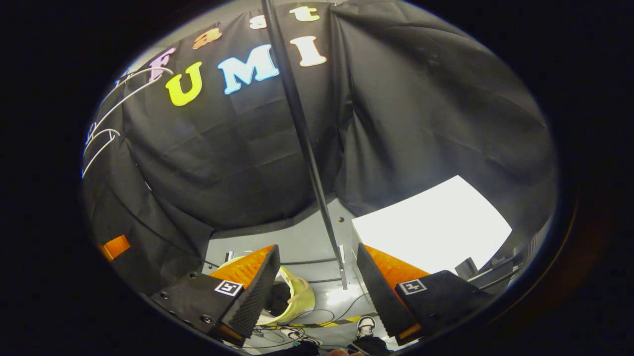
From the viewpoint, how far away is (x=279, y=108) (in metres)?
0.91

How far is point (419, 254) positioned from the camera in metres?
0.34

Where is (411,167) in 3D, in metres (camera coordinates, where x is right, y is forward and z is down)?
(0.537, 0.798, -0.095)

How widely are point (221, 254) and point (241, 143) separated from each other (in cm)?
104.7

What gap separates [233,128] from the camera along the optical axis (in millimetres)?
887

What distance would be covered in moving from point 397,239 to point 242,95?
45.67 inches

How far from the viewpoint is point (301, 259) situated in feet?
3.24

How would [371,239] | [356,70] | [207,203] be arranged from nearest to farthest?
[371,239], [356,70], [207,203]

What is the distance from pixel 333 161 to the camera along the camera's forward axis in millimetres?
1292

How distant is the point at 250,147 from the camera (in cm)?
98.6

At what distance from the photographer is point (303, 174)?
47.61 inches

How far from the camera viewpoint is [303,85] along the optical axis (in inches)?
34.33

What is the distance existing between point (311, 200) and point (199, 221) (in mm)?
1079

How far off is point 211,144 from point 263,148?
38.4 centimetres

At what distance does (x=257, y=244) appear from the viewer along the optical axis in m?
1.14

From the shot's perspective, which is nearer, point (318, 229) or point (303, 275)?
point (303, 275)

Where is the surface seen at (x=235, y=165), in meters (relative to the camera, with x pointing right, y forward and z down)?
(-0.583, 1.010, -0.128)

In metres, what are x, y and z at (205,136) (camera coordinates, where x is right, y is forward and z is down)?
(-0.769, 0.843, -0.350)

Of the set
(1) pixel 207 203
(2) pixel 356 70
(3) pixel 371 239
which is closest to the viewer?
(3) pixel 371 239

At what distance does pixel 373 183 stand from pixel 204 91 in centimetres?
142.0

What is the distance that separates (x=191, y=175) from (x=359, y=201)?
4.490 ft

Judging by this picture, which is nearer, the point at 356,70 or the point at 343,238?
the point at 356,70
